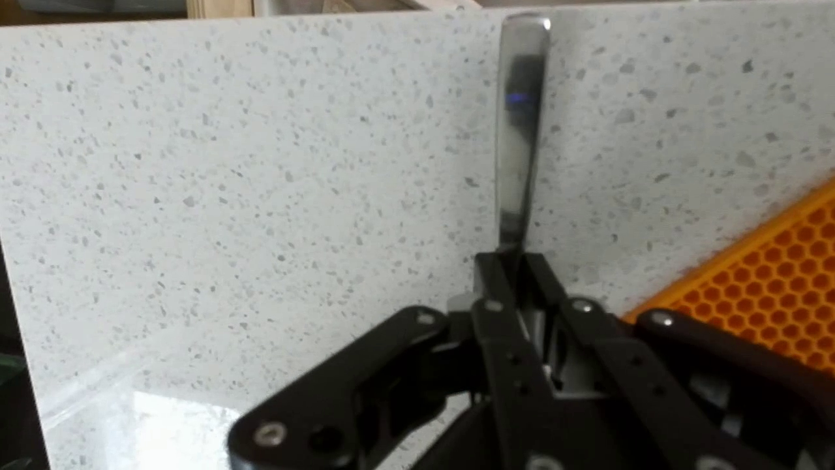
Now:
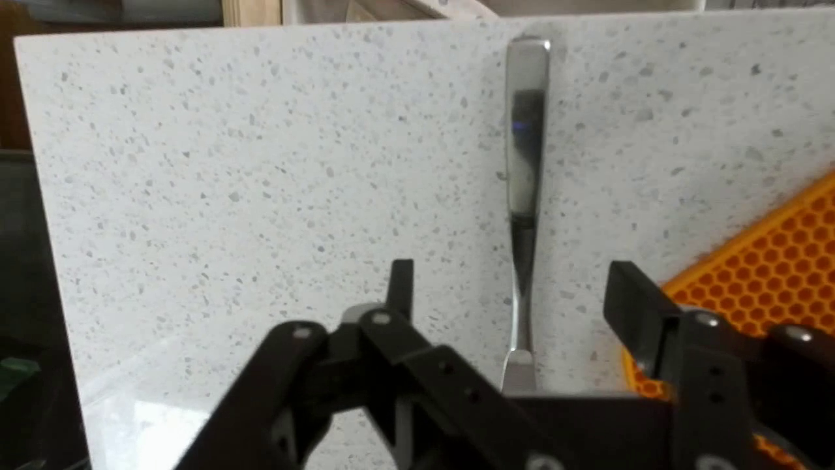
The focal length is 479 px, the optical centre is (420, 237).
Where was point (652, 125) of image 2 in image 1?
[633, 127]
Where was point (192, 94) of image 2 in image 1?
[141, 92]
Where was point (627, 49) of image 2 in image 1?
[606, 44]
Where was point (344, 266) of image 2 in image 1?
[306, 277]
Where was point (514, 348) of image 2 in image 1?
hidden
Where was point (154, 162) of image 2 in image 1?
[104, 164]
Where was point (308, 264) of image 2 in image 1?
[268, 273]
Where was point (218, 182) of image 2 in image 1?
[172, 186]
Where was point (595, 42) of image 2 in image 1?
[571, 36]
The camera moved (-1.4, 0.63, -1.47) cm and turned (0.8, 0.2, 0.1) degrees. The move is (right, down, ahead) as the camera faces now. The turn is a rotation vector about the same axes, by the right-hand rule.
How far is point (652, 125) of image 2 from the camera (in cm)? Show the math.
Same point in image 1: (633, 127)
Lens distortion: small
With the camera's turn undone = (633, 127) rotated by (-0.8, -0.2, -0.1) degrees = (630, 134)
Disparity in x = 630 - 652 = -22 px
Pixels from centre = 630 - 420 = 210 px
Depth = (focal length * move right - pixels from centre * move ahead) / disparity = (479 * (-1.4) - 210 * (-1.47)) / (-22) = (-670.6 - (-308.7)) / (-22) = -361.9 / (-22) = 16.4 cm
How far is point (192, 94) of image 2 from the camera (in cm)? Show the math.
Same point in image 1: (141, 92)
Lens distortion: small
With the camera's turn undone = (141, 92) rotated by (-0.8, -0.2, -0.1) degrees = (140, 99)
Disparity in x = 140 - 192 = -52 px
Pixels from centre = 140 - 420 = -280 px
Depth = (focal length * move right - pixels from centre * move ahead) / disparity = (479 * (-1.4) - (-280) * (-1.47)) / (-52) = (-670.6 - 411.6) / (-52) = -1082.2 / (-52) = 20.8 cm
